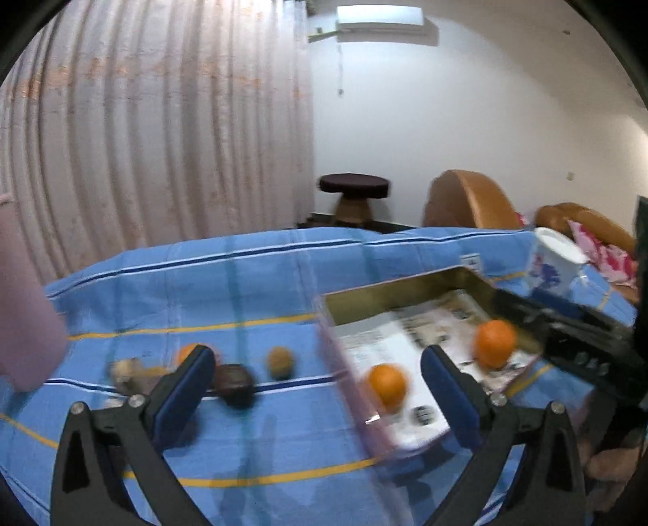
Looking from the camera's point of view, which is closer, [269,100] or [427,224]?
[269,100]

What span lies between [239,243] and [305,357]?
0.499 feet

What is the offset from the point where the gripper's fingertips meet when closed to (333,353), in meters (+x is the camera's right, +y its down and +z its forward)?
(0.014, 0.025, 0.057)

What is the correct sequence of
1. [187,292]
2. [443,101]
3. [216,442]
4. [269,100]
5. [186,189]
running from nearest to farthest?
[216,442] → [187,292] → [186,189] → [269,100] → [443,101]

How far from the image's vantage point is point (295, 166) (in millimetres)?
2031

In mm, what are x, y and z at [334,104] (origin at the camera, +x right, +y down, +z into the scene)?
(176, -1672, 1981)

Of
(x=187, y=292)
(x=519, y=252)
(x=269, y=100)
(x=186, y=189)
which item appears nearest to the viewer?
(x=187, y=292)

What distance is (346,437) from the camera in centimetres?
15.1

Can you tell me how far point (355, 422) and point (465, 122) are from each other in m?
2.58

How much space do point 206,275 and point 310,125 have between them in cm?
233.7

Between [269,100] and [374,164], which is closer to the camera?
[269,100]

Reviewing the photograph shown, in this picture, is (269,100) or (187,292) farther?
(269,100)

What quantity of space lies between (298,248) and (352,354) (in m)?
0.13

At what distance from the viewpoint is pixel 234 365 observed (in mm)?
182

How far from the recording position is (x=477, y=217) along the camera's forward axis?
0.97m

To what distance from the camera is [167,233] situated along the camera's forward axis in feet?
3.26

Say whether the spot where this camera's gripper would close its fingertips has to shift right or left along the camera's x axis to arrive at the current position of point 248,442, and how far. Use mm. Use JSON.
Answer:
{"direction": "left", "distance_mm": 49}

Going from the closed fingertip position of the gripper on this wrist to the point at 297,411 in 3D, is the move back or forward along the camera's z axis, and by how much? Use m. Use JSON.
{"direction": "forward", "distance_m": 0.041}

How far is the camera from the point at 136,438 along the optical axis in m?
0.04

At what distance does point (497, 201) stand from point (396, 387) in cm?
128.5

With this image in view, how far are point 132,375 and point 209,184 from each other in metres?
1.18

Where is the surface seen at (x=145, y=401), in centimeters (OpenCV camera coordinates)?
(-6.0, 4.4, 6.3)

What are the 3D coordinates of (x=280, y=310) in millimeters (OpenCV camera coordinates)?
(-39, 36, 261)

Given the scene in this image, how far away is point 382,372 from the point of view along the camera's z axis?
165 mm

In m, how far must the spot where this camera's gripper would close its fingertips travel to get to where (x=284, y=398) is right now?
0.09

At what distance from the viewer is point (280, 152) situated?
1.78 metres

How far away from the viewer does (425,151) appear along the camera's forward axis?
1988 mm
